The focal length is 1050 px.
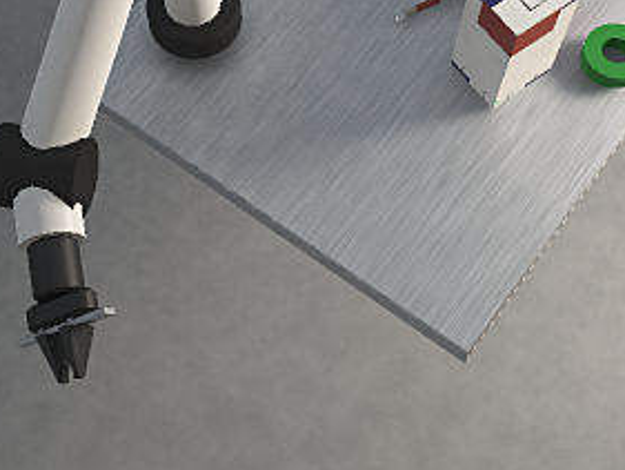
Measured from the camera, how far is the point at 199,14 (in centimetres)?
108.0

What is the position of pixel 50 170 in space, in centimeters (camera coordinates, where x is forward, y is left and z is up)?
(91.2, 23.1, 5.7)

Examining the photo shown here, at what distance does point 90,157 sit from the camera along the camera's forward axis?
0.948m

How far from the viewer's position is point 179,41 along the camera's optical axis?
1.091 metres

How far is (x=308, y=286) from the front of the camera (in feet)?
6.177

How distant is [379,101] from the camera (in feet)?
3.620

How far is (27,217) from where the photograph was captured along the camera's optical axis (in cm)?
91.1

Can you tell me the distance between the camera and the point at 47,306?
905 millimetres

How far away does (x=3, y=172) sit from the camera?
3.000 feet

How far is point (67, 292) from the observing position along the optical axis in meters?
0.898

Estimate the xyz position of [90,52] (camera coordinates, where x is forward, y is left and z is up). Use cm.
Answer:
(90.4, 19.4, 15.9)

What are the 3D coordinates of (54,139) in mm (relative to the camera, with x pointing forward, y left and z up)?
(917, 229, 85)
